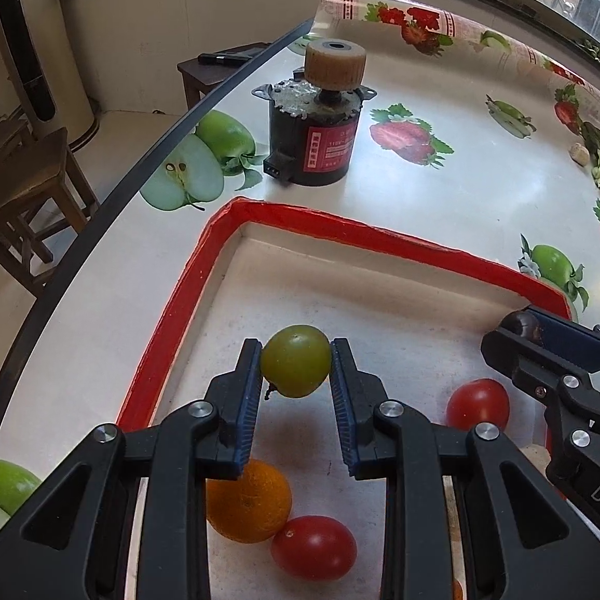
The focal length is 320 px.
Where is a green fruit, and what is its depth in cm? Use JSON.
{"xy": [297, 355], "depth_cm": 10.7}
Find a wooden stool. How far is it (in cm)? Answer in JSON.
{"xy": [35, 179], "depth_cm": 61.0}
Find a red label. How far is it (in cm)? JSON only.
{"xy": [329, 149], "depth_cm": 18.3}
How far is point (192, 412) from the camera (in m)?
0.076
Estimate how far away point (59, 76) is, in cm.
105.6
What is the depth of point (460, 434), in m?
0.069
